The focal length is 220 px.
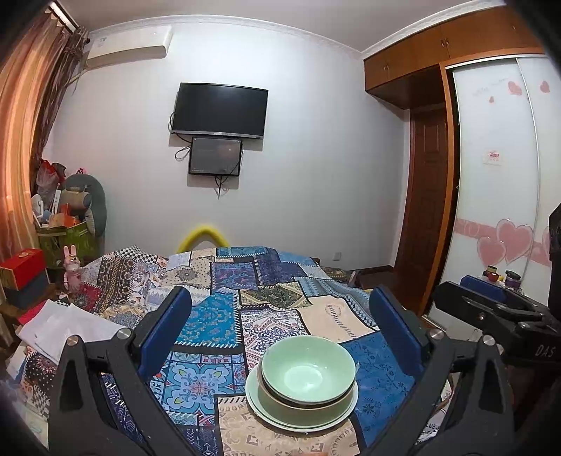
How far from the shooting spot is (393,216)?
231.7 centimetres

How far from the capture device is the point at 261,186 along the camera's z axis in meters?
1.75

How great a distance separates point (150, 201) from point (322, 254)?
1.64 metres

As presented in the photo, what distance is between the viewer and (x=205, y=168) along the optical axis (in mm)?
1507

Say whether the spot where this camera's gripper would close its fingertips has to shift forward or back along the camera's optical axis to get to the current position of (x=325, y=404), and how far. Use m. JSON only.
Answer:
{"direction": "forward", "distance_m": 0.084}

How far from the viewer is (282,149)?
1.74m

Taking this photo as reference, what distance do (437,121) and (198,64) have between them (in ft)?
7.89

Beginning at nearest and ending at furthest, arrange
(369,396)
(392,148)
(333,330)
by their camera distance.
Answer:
(369,396) → (333,330) → (392,148)

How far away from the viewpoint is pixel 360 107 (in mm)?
1882

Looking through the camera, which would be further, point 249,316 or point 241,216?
point 241,216

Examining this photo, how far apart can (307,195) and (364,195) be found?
2.191ft

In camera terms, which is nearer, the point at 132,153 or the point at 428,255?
the point at 132,153

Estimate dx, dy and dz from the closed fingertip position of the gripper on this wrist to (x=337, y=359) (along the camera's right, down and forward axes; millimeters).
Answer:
(96, 191, 177)

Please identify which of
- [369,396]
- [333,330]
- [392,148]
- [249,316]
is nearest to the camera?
[369,396]

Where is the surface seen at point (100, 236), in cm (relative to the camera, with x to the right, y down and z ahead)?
(-137.3, 7.3, 120.7)

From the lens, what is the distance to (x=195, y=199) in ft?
5.26

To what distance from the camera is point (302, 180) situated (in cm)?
185.3

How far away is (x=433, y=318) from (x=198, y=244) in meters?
1.94

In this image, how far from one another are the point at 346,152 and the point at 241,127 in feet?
3.36

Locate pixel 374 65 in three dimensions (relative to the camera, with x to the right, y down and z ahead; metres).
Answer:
(0.982, -1.693, 1.631)

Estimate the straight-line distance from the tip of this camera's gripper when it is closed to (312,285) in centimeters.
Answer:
72.1

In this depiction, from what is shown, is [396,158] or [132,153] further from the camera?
[396,158]

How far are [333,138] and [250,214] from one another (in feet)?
3.45

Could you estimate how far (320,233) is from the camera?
6.645 feet

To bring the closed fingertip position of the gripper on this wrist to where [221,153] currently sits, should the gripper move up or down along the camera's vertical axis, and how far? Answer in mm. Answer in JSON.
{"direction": "up", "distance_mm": 590}

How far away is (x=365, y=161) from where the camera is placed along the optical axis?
2.02 metres

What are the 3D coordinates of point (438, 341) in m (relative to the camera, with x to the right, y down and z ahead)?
(0.067, 0.049, 0.063)
